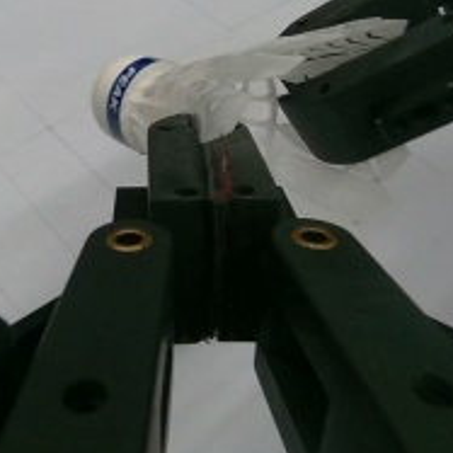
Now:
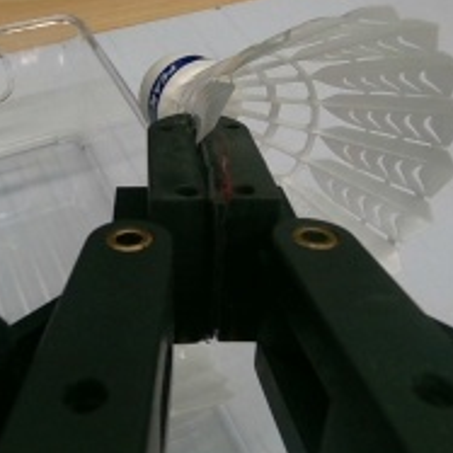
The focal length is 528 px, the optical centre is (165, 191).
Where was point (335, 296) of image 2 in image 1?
on the gripper
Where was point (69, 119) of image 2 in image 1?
out of view
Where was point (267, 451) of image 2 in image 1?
out of view
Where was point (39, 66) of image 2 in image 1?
out of view
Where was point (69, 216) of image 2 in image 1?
out of view
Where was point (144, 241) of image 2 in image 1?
on the gripper
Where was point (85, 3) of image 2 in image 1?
out of view
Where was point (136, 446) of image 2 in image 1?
on the gripper
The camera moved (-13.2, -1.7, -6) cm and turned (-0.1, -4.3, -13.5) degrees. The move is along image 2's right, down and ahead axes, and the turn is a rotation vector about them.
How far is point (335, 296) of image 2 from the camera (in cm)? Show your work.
Same point in image 1: it moves with the camera, so can't triangulate
Depth ≈ 6.5 cm
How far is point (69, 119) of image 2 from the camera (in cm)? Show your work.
Same point in image 1: out of view, so can't triangulate
Depth ≈ 30.4 cm
